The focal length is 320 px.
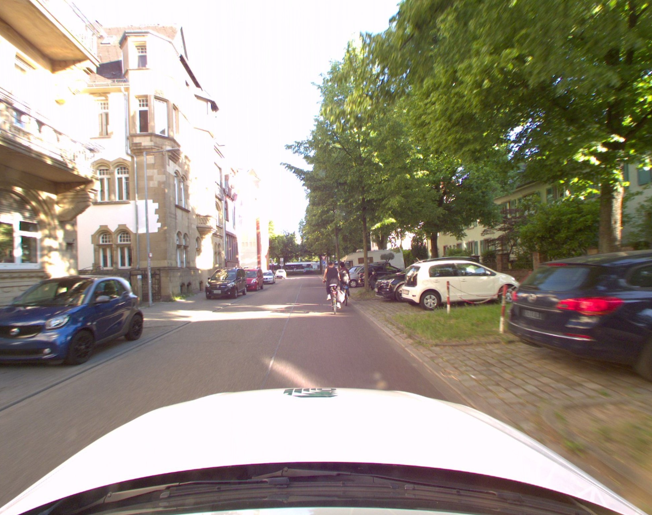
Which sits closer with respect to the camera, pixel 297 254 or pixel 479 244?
pixel 479 244

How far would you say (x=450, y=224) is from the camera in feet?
73.9

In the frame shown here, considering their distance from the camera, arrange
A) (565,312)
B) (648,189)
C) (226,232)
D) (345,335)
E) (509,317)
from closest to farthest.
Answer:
(565,312)
(509,317)
(345,335)
(648,189)
(226,232)

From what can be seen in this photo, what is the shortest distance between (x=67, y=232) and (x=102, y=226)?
817 cm

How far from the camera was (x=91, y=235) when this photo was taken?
54.1 feet

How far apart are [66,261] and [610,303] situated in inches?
493

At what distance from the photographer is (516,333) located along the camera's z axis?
15.1ft

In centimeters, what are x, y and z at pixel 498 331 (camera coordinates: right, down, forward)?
(329, 142, 644)

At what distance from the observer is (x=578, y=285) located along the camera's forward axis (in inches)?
164

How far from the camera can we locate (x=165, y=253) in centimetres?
1672

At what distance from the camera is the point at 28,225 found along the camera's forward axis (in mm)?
9491

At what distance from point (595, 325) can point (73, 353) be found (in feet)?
24.9

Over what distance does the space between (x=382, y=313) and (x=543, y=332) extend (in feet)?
19.4

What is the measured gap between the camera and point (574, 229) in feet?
49.1

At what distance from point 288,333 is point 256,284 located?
17677 millimetres

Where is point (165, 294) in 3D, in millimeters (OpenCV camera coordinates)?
(-8625, 1956, 16603)

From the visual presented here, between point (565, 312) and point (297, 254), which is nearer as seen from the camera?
point (565, 312)

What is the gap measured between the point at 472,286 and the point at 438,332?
4316 mm

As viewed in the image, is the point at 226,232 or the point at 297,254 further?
the point at 297,254

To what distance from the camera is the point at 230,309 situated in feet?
41.5

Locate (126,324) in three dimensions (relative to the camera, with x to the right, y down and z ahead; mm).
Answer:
(-4497, 1479, 6912)

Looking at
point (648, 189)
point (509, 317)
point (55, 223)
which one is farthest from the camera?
point (648, 189)

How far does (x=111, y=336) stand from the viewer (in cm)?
622
